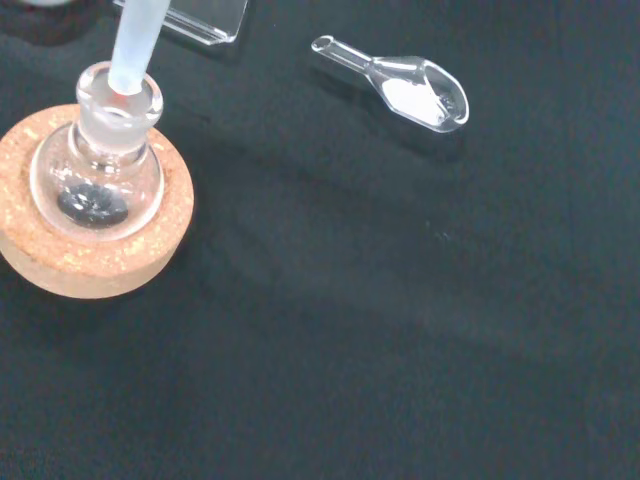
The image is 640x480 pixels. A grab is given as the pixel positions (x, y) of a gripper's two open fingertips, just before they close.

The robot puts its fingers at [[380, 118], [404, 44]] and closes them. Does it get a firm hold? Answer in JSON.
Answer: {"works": true}

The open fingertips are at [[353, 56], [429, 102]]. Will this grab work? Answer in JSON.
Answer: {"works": false, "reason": "too_narrow"}

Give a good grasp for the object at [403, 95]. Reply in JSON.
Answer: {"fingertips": [[391, 117], [411, 54]]}

